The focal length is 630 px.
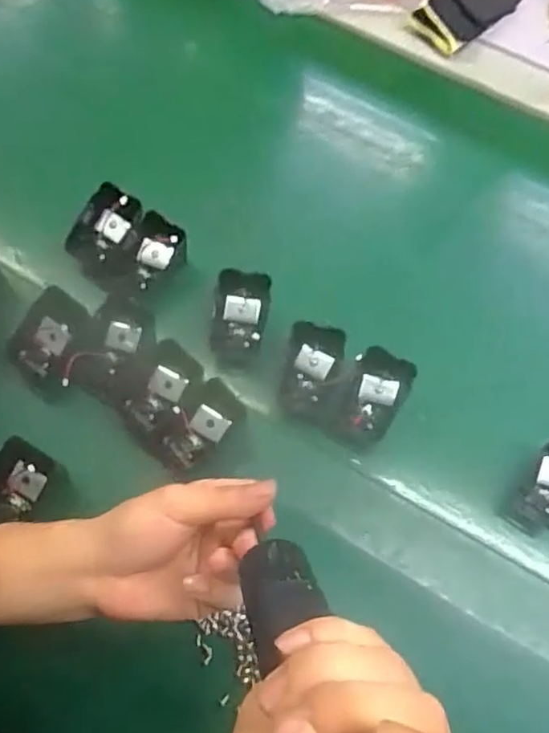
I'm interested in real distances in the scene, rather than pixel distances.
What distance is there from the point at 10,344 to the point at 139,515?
0.239m

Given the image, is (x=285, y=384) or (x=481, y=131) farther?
(x=481, y=131)

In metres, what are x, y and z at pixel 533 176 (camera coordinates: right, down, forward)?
(0.248, -0.171, 0.638)

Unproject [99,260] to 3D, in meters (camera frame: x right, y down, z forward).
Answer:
(-0.149, -0.081, 0.555)

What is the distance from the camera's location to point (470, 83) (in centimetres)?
66.0

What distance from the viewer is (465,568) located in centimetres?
45.2

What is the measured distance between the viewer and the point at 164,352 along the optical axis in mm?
488

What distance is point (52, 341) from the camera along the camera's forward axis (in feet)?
1.639

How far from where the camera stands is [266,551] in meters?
0.274

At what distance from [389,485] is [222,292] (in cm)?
20.2

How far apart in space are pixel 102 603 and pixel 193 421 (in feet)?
0.554

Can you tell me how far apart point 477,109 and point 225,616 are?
53.6 centimetres

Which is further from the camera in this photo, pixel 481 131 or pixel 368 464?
pixel 481 131

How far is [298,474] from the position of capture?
0.491m

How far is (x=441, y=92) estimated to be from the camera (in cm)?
67.0

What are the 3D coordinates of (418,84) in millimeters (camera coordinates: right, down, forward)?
(144, -269, 678)

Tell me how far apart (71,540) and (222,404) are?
16.4 cm

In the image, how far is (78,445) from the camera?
1.676ft

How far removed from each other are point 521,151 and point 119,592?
1.815 feet

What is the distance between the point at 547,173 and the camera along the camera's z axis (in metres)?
0.633
